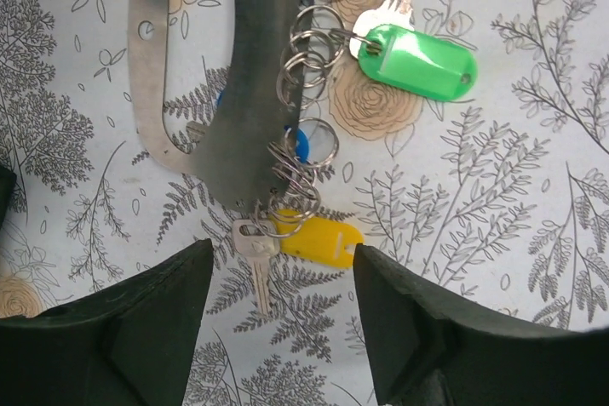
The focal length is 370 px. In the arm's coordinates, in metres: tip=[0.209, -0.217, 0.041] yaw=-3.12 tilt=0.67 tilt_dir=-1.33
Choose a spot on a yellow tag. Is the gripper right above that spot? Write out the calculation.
Yellow tag: pixel (324, 242)
Spot straight below the gripper: (291, 233)
Offset right in the image ≈ 0.016 m
Offset up in the image ≈ -0.003 m
Image right, in the arm's axes = (cos(yaw), sin(yaw)) = (cos(-3.12), sin(-3.12)) = (-1.000, -0.022)
Image up, in the arm's axes = (-sin(yaw), cos(yaw)) = (0.022, -1.000)
Move = offset right × image right + offset up × image up = 0.016 × (-1.000, -0.022) + (-0.003) × (0.022, -1.000) = (-0.016, 0.003) m
New position = tip + move = (0.209, -0.217) + (-0.016, 0.003) = (0.193, -0.214) m
Distance to move = √((-0.016)² + 0.003²) = 0.016 m
Lined up (within 0.02 m)? 0.016 < 0.02, so yes
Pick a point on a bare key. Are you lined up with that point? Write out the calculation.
Bare key: pixel (255, 246)
Spot straight below the gripper: (291, 233)
Offset right in the image ≈ -0.019 m
Offset up in the image ≈ -0.009 m
Image right, in the arm's axes = (cos(yaw), sin(yaw)) = (cos(-3.12), sin(-3.12)) = (-1.000, -0.022)
Image up, in the arm's axes = (-sin(yaw), cos(yaw)) = (0.022, -1.000)
Move = offset right × image right + offset up × image up = -0.019 × (-1.000, -0.022) + (-0.009) × (0.022, -1.000) = (0.019, 0.009) m
New position = tip + move = (0.209, -0.217) + (0.019, 0.009) = (0.228, -0.208) m
Distance to move = √(0.019² + 0.009²) = 0.021 m
Lined up (within 0.02 m)? 0.021 ≥ 0.02, so no
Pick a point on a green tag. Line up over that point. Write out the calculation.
Green tag: pixel (417, 63)
Spot straight below the gripper: (291, 233)
Offset right in the image ≈ 0.052 m
Offset up in the image ≈ 0.076 m
Image right, in the arm's axes = (cos(yaw), sin(yaw)) = (cos(-3.12), sin(-3.12)) = (-1.000, -0.022)
Image up, in the arm's axes = (-sin(yaw), cos(yaw)) = (0.022, -1.000)
Move = offset right × image right + offset up × image up = 0.052 × (-1.000, -0.022) + 0.076 × (0.022, -1.000) = (-0.050, -0.077) m
New position = tip + move = (0.209, -0.217) + (-0.050, -0.077) = (0.159, -0.294) m
Distance to move = √((-0.050)² + (-0.077)²) = 0.092 m
Lined up already (within 0.02 m)? 0.092 ≥ 0.02, so no
